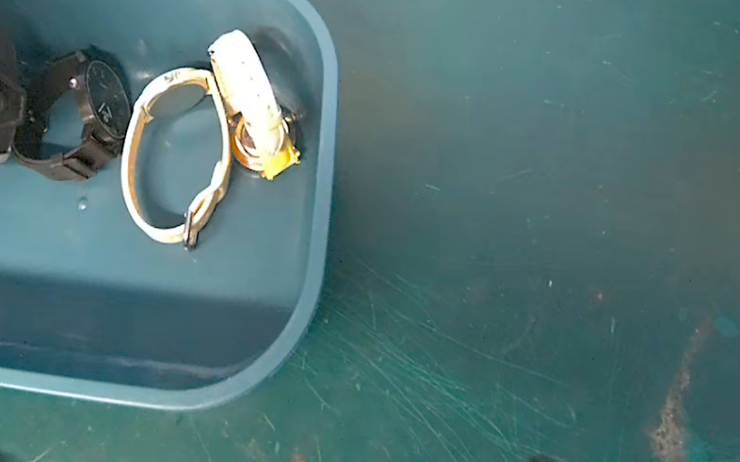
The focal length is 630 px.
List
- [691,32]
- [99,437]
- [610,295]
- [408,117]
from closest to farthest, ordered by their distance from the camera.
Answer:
[99,437], [610,295], [408,117], [691,32]

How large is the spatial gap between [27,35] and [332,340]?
202mm

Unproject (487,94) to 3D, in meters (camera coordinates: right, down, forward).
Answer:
(0.053, -0.062, 0.319)

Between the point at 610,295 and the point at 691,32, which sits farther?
the point at 691,32

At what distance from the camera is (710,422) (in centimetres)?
27.9

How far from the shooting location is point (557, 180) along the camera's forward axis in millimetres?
307

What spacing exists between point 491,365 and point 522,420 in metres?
0.021

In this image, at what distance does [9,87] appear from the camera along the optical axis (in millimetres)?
229

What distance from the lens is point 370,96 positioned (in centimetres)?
31.6

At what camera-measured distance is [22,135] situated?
255 millimetres

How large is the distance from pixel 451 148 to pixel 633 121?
3.16 inches

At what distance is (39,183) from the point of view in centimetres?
28.7

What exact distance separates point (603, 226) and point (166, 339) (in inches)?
7.61

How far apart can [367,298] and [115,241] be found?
0.118 metres

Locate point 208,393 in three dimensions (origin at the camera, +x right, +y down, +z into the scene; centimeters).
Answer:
(-5.5, 5.0, 21.2)

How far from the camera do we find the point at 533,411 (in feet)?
0.904

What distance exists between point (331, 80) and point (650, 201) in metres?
0.150

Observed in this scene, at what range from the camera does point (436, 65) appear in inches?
12.73

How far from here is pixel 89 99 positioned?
266 mm

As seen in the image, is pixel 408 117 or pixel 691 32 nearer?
pixel 408 117

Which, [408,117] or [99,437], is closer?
[99,437]

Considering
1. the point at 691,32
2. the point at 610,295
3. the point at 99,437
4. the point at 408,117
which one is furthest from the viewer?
the point at 691,32

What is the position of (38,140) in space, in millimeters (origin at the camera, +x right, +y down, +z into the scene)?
(-156, -39, 271)
